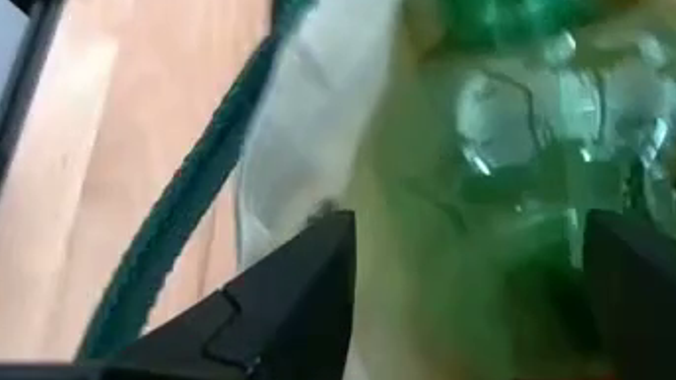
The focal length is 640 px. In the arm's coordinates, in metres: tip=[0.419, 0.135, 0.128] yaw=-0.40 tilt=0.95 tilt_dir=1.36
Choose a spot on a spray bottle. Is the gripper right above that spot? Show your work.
Spray bottle: pixel (580, 142)
Going straight down, the gripper lands at: (473, 247)
Error right in the image ≈ 0.022 m
Error up in the image ≈ 0.015 m
Image right, in the arm's axes = (cos(yaw), sin(yaw)) = (cos(-0.40), sin(-0.40)) = (0.921, -0.389)
Image up, in the arm's axes = (-sin(yaw), cos(yaw)) = (0.389, 0.921)
Move = error right * image right + error up * image up = 0.022 * (0.921, -0.389) + 0.015 * (0.389, 0.921) = (0.026, 0.005) m
New position = tip + move = (0.419, 0.135) + (0.026, 0.005) = (0.445, 0.140) m
Distance to move = sqrt(0.026^2 + 0.005^2) = 0.026 m
Lined up (within 0.02 m)? 0.026 >= 0.02, so no
